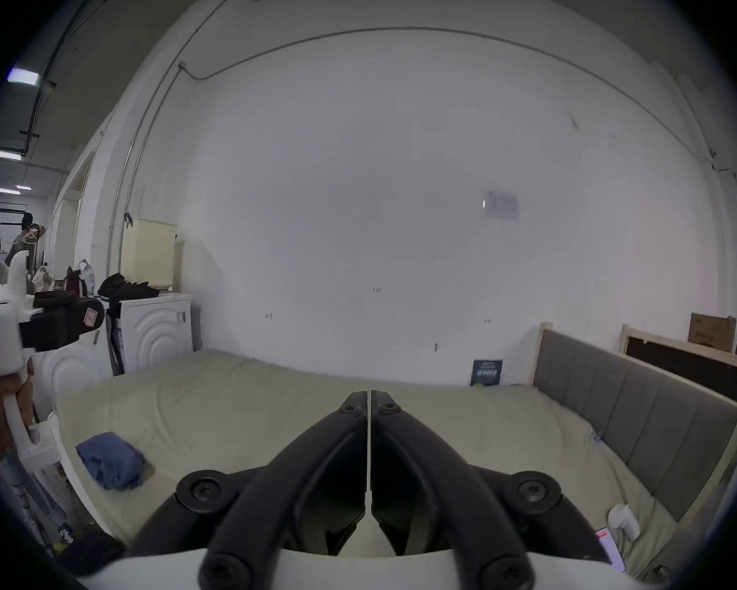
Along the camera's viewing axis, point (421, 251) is 47 inches out.
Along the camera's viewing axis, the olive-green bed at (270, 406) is 31 inches out.
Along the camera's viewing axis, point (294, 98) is 51 inches out.
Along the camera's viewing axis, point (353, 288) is 50 inches out.
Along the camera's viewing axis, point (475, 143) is 44 inches out.
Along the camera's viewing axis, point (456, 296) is 46 inches out.
